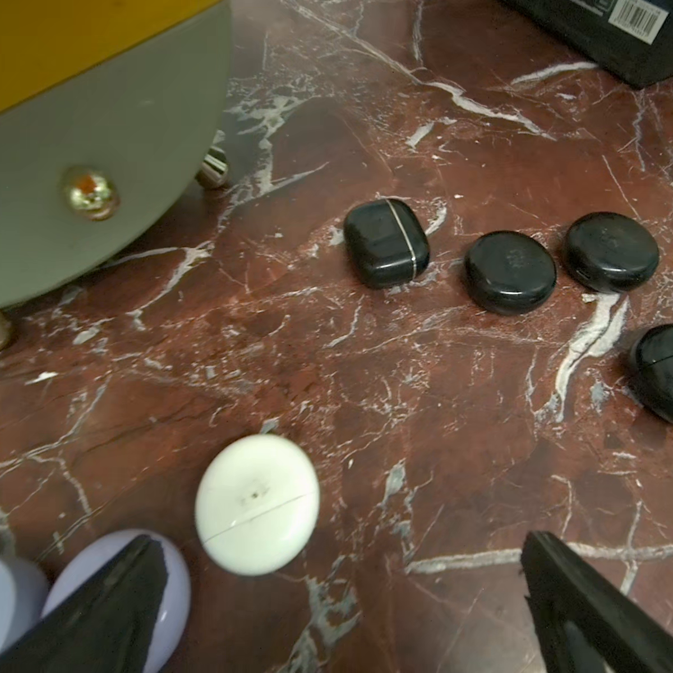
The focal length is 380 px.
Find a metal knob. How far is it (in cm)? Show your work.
Location: (90, 192)
Edges: (80, 214), (100, 172)
Span in pixels = sqrt((100 - 80)^2 + (214 - 172)^2) = 47 px
Actual span: about 2.0 cm
Depth = focal length * actual span / span in pixels = 380 * 2.0 / 47 = 16.2 cm
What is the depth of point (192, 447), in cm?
17.8
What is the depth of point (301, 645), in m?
0.143
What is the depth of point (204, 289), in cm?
22.1
